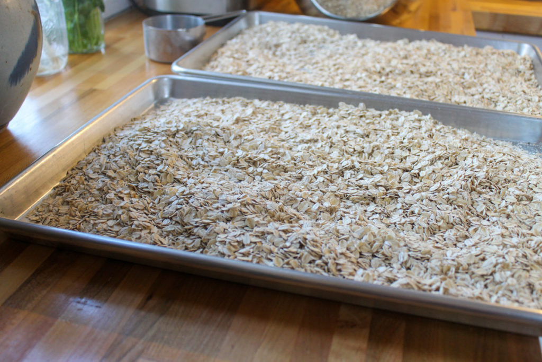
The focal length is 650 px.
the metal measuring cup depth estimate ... 32.8 inches.
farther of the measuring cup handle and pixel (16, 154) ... The measuring cup handle.
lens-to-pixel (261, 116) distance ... 27.9 inches.
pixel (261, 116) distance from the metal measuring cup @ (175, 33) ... 8.0 inches.
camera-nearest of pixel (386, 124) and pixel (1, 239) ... Pixel (1, 239).
